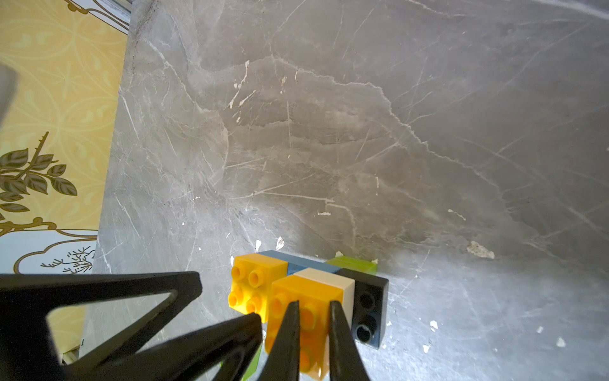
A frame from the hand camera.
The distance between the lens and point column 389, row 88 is 16 cm.
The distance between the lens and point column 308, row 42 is 20 cm.
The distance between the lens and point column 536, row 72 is 13 cm.
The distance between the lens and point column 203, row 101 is 26 cm.
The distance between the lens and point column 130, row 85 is 36 cm.
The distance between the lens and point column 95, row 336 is 35 cm.
